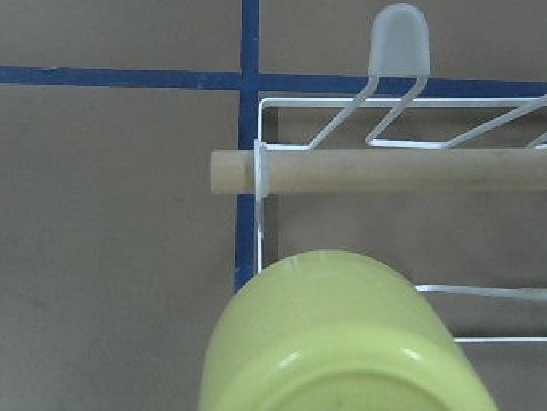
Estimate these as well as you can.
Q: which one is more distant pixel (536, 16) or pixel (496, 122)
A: pixel (536, 16)
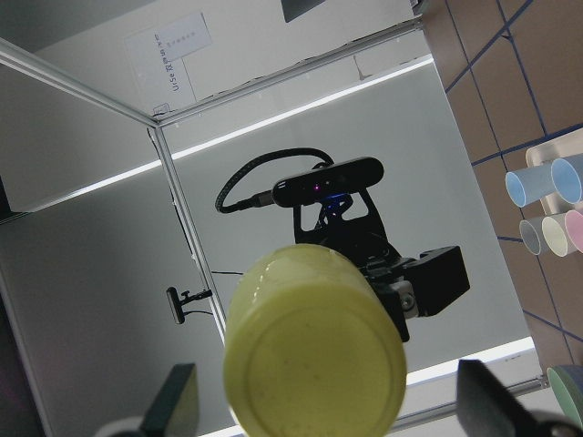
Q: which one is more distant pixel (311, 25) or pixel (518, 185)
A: pixel (311, 25)
